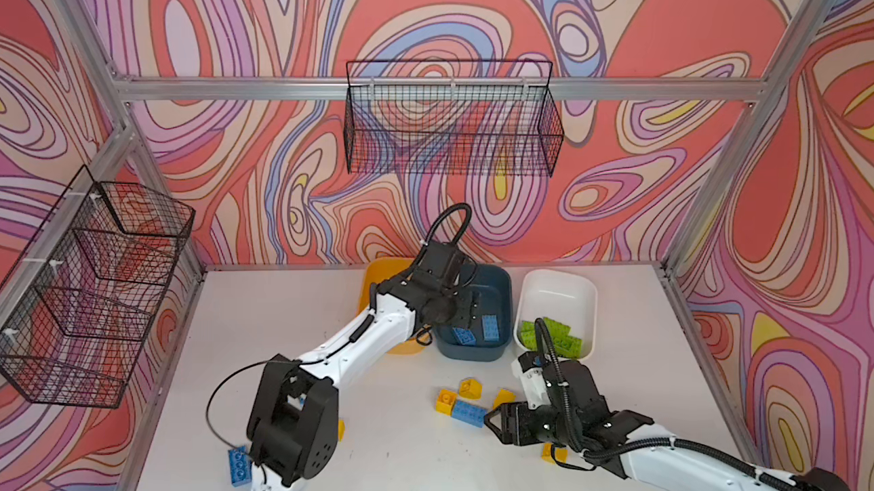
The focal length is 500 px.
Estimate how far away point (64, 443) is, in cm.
80.1
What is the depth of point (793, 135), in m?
0.885
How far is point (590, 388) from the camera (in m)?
0.691
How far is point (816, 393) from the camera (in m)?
0.829
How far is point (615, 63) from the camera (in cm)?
92.8
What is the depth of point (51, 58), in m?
0.791
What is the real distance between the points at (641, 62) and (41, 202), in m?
1.053
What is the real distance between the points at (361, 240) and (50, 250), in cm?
65.2
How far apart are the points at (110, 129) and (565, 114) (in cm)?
88.7
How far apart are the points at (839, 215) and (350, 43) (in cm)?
86.2
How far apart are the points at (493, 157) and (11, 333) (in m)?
0.891
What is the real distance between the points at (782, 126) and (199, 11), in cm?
107.1
